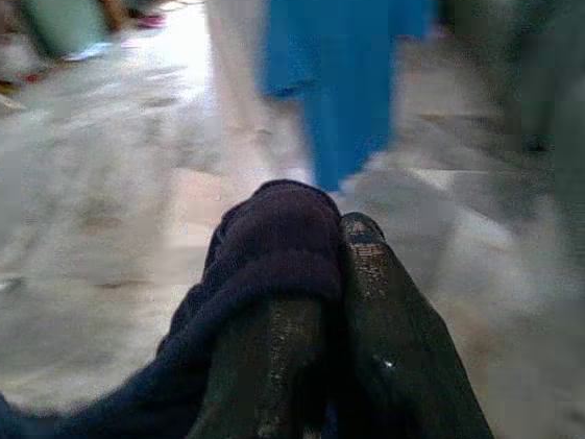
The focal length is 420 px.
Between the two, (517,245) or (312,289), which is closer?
(312,289)

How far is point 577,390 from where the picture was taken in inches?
31.81

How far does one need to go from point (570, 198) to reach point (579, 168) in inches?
2.93

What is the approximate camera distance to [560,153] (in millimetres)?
943

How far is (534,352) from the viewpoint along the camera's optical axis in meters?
0.843

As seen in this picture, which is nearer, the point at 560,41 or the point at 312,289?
the point at 312,289

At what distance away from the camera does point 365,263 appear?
0.227ft

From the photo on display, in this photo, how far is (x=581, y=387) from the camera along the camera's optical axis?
810 mm

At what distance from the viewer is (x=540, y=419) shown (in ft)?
2.605

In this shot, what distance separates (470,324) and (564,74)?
0.598 metres

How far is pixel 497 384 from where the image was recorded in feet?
2.702

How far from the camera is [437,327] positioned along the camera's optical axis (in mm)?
62

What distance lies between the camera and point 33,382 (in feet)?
3.057

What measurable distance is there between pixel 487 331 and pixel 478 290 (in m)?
0.092

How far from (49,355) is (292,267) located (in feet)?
3.663

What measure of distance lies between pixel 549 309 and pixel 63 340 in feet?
3.581

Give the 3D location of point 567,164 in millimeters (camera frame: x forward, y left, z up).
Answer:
(878, -572, 115)

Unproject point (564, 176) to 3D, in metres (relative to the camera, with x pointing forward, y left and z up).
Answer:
(0.915, -0.590, 0.093)

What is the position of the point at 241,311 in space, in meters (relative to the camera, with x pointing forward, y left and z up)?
(0.063, 0.008, -0.014)

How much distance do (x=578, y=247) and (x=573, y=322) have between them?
0.155 meters
